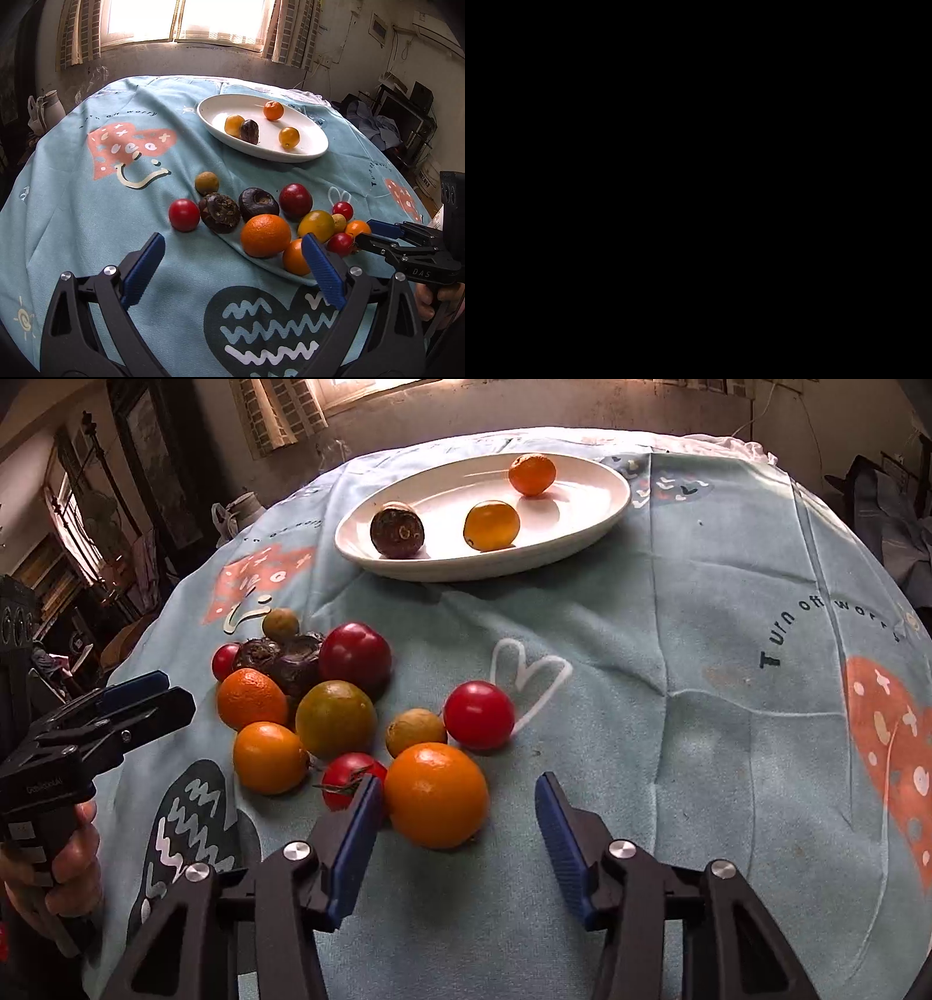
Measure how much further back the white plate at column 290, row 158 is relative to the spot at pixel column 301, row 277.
9.6 cm.
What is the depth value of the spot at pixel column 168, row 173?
20.7 cm.
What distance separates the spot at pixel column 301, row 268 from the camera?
13.5 cm.
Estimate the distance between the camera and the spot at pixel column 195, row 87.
49.6 cm.
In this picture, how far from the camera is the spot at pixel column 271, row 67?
98.9 cm.
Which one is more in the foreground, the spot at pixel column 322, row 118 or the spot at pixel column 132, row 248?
The spot at pixel column 132, row 248.
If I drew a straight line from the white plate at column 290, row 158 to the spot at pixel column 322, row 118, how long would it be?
32.9 cm.
